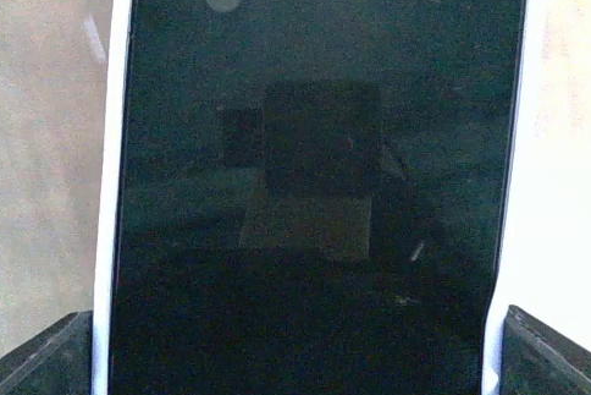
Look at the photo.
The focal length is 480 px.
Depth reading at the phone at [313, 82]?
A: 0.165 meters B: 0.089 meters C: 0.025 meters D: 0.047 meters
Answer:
B
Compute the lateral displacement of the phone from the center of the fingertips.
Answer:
right: 0.004 meters
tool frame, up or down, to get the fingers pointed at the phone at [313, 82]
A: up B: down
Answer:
A
